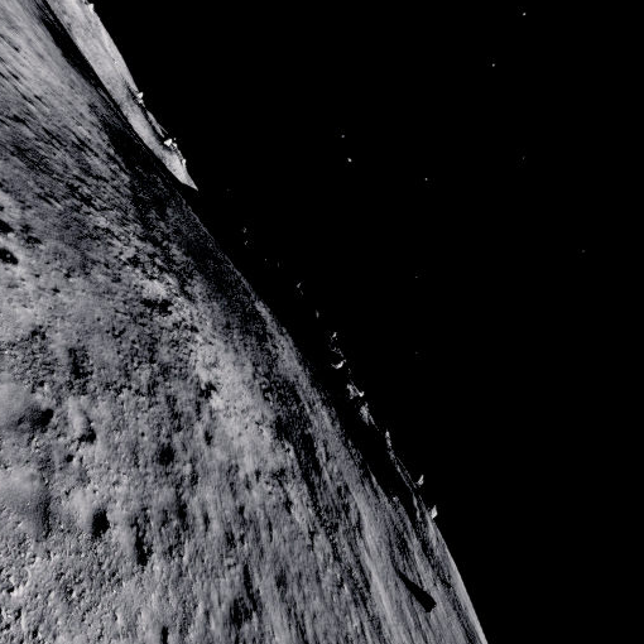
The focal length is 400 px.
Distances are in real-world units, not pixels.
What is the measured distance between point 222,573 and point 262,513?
547 cm

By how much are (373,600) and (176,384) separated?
59.6ft

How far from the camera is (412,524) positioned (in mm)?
55229

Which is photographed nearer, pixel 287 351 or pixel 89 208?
pixel 89 208

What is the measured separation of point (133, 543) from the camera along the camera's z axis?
23.3ft

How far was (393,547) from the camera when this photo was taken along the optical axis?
124ft

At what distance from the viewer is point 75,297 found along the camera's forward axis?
11.2m

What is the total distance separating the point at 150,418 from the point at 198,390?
5.56 metres

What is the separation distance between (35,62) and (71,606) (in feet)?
108

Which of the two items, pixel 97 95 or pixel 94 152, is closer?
pixel 94 152

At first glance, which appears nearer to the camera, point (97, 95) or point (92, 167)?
point (92, 167)

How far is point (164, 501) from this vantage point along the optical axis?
8.95 m

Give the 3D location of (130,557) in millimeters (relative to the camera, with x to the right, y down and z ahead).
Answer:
(-3199, 3963, 6799)

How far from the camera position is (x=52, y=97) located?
2547cm

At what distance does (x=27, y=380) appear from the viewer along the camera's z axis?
718cm

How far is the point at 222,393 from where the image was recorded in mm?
19573

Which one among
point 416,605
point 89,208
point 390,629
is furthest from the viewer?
point 416,605

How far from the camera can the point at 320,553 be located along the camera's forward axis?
59.9 ft

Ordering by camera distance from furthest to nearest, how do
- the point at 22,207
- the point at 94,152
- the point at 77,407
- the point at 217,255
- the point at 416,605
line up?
the point at 217,255, the point at 416,605, the point at 94,152, the point at 22,207, the point at 77,407

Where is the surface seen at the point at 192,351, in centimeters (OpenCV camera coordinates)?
(-595, 142, 1902)

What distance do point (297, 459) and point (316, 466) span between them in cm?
393

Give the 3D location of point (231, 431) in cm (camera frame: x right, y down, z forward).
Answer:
(-384, 471, 1735)

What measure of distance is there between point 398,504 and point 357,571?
110 feet
